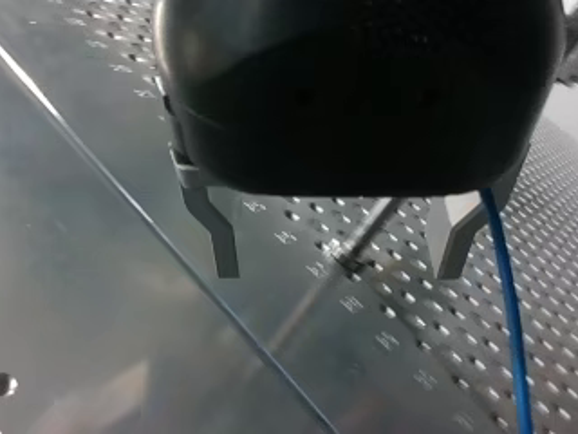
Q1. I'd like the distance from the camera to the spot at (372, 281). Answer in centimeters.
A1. It's about 23.7 cm away.

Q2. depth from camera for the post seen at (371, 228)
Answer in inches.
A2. Approximately 9.1 in.

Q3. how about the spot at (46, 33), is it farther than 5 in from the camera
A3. yes

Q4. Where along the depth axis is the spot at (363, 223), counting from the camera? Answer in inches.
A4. Around 9.1 in.

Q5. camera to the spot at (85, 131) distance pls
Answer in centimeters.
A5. Looks like 21.7 cm.

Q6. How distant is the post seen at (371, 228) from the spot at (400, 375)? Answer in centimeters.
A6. Estimated: 6.2 cm.

